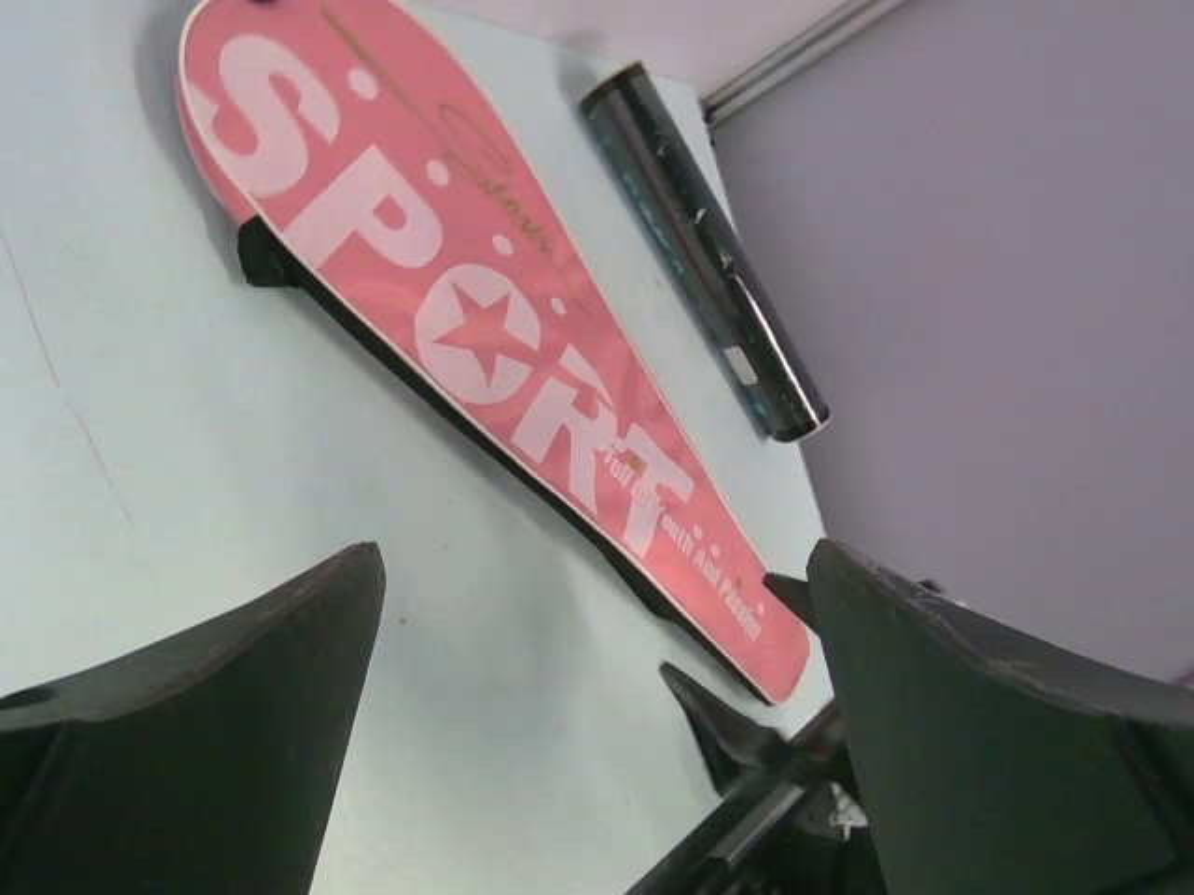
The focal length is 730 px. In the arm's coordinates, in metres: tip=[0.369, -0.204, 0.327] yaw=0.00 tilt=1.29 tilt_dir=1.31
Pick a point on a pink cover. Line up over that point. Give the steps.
Pink cover: at (333, 122)
Spot straight below the gripper: (195, 633)
Error right in the picture ~ 0.025 m
Error up in the picture ~ 0.319 m
Picture right, in the arm's axes = (cos(yaw), sin(yaw)) = (cos(0.00), sin(0.00)) = (1.000, 0.000)
Picture up, in the arm's axes = (-sin(yaw), cos(yaw)) = (0.000, 1.000)
Move = error right * picture right + error up * picture up = 0.025 * (1.000, 0.000) + 0.319 * (0.000, 1.000) = (0.025, 0.319) m
Target = tip + move = (0.369, -0.204) + (0.025, 0.319) = (0.394, 0.115) m
Distance to move = sqrt(0.025**2 + 0.319**2) = 0.320 m
Lined up already (within 0.02 m)? 0.320 >= 0.02, so no
